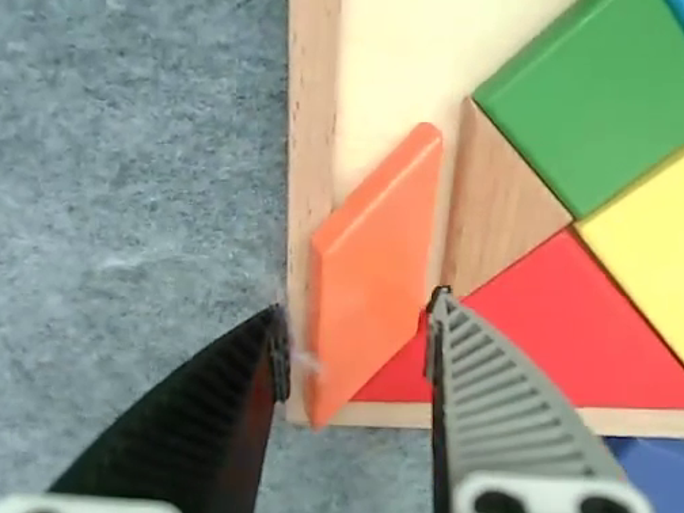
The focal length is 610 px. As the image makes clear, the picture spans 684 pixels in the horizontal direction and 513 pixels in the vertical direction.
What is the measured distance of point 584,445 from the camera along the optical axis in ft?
0.283

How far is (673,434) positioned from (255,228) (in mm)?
119

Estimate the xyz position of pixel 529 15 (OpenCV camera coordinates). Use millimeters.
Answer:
(36, -46, 118)

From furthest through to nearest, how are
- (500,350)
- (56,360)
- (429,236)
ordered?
(56,360) → (429,236) → (500,350)

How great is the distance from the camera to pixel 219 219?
0.141 metres

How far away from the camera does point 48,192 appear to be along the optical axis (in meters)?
0.137

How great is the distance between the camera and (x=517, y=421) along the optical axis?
0.300 ft

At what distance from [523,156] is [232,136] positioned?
61mm

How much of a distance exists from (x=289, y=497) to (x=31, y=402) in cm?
7.8

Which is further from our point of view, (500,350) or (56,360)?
(56,360)

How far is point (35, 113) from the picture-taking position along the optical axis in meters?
0.128

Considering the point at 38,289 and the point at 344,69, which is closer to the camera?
the point at 344,69

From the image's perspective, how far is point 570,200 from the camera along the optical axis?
129 millimetres

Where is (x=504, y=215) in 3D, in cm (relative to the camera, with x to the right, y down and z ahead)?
(3.4, -0.9, 13.1)

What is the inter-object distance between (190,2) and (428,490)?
0.146 metres

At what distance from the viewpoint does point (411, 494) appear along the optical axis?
7.28 inches

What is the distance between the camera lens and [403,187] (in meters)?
0.124

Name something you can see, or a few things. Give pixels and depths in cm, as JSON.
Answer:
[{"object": "tray", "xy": [314, 82], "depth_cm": 11.7}]
